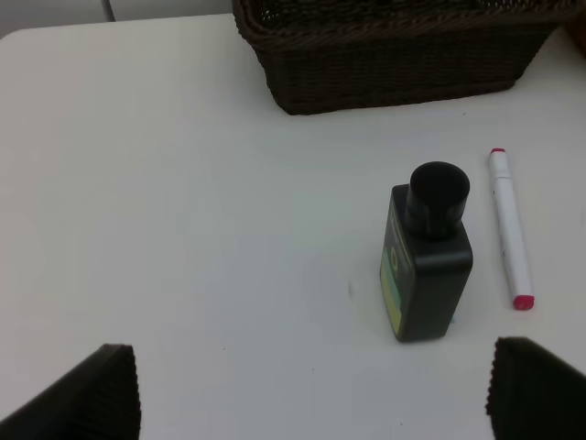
<question>For my depth test, please say which of the spot at pixel (x=227, y=302) and the spot at pixel (x=392, y=416) is the farther object.</question>
<answer>The spot at pixel (x=227, y=302).</answer>
<question>What is the depth value of the spot at pixel (x=238, y=332)? Roughly is fine. Write numbers in words.</question>
<answer>Seventeen inches.</answer>
<question>am i right that the spot at pixel (x=133, y=338) is further from camera than the spot at pixel (x=208, y=118)
Reply YES or NO.</question>
<answer>NO.</answer>
